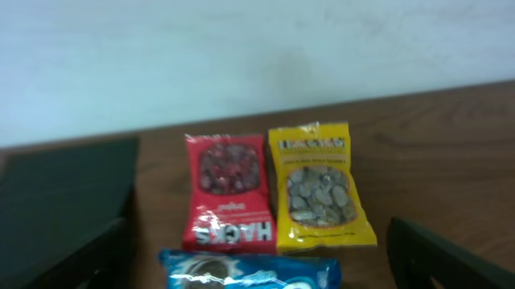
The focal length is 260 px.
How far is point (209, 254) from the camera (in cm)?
27.0
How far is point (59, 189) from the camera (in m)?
0.360
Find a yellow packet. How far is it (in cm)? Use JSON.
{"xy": [320, 215], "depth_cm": 29.9}
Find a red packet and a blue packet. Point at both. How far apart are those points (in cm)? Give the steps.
Red packet: pixel (231, 223), depth ~ 29.8 cm
Blue packet: pixel (203, 270), depth ~ 25.5 cm
Offset across the image ~ 4.0 cm
Depth offset = 29.8 - 25.5 = 4.3 cm
Straight-line distance = sqrt(offset across the image**2 + depth offset**2) = sqrt(4.0**2 + 4.3**2) = 5.9 cm
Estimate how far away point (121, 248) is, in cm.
8.7
